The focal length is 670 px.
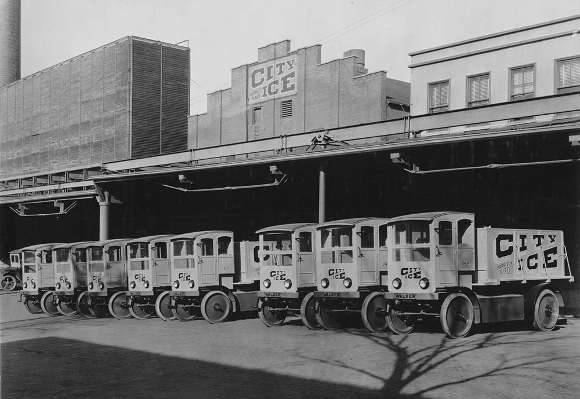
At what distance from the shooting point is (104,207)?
2914 cm

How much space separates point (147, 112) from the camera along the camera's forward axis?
41219mm

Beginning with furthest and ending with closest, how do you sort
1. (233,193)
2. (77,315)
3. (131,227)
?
(131,227), (233,193), (77,315)

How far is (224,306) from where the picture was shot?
19734 millimetres

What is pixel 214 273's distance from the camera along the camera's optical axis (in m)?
19.7

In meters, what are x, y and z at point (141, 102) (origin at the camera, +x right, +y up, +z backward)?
(-9.09, 5.96, -40.75)

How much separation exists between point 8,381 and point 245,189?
58.0ft

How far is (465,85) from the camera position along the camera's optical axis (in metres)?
27.8

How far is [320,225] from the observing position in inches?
678

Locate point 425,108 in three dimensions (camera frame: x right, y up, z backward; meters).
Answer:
(5.92, 4.00, -29.12)

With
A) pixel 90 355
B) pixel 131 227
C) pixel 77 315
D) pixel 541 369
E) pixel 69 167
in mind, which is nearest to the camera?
pixel 541 369

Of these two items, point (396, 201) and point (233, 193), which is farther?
point (233, 193)

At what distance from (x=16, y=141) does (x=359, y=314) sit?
127 ft

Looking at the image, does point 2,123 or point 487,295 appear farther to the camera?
point 2,123

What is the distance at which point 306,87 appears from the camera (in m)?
40.2

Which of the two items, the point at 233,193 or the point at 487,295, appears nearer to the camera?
the point at 487,295

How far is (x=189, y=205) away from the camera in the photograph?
106ft

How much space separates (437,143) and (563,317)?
671 cm

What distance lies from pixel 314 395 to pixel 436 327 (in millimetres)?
7524

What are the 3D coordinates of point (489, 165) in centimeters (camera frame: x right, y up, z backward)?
(554, 94, -1855)

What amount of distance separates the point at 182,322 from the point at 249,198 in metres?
10.8

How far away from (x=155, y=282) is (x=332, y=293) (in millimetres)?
6562

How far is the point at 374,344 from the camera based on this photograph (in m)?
14.3
